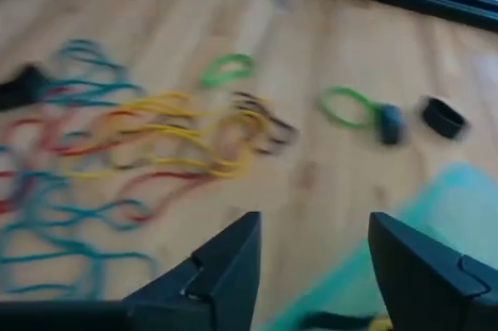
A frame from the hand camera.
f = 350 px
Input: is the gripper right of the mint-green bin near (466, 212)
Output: nope
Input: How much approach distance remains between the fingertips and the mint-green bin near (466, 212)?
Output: 7.2 inches
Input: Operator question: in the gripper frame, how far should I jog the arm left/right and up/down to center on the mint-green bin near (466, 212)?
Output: 5.8 inches to the right and 3.5 inches down
